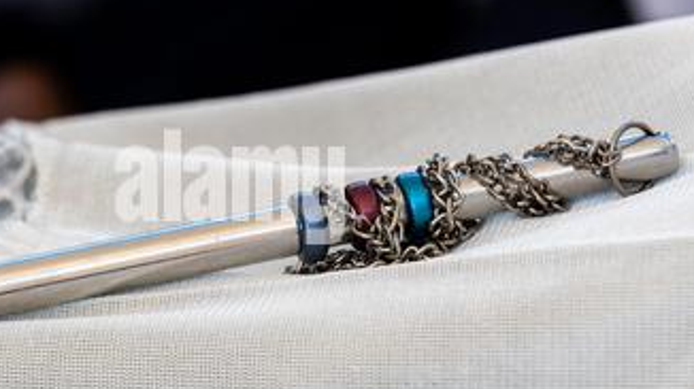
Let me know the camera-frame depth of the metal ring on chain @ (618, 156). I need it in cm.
The depth is 54.5 cm.
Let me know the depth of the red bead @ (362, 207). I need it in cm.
The depth is 54.3 cm.
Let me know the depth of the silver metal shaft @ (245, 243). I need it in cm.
The depth is 53.7 cm.
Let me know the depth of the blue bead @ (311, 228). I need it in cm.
The depth is 54.0 cm.
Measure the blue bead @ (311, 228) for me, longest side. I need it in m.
Around 0.017 m long.
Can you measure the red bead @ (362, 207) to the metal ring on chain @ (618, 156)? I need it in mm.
Just about 66 mm.
